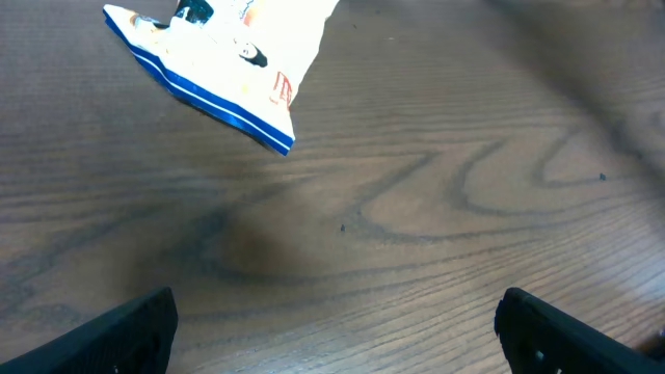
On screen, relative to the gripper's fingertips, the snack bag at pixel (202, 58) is higher.
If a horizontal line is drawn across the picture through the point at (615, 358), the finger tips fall above it.
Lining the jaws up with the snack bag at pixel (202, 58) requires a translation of 7.6 centimeters left and 5.4 centimeters up.
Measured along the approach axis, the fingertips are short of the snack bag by 13.6 centimeters.
